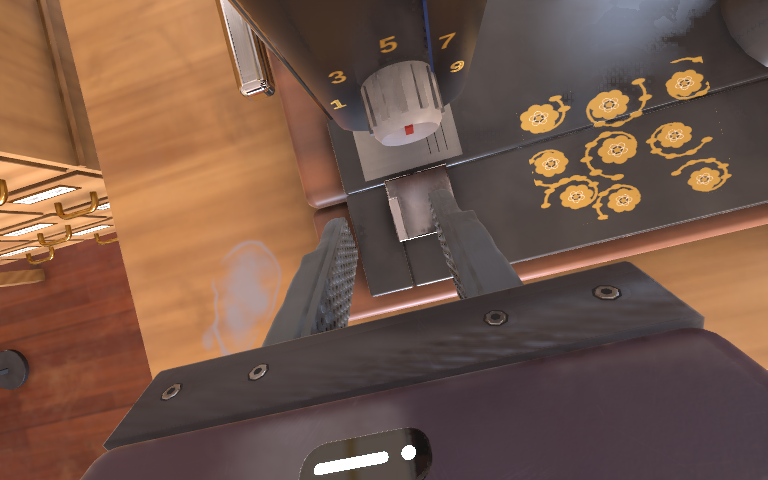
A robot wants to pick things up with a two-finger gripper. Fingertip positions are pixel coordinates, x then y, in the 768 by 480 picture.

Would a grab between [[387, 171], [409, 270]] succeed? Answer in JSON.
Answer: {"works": true}

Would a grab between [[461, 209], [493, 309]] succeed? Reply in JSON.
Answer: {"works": false, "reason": "misses"}

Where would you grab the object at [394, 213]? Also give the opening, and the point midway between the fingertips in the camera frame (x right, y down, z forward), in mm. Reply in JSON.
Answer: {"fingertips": [[376, 226], [422, 214]], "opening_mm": 29, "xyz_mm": [9, -12, 206]}

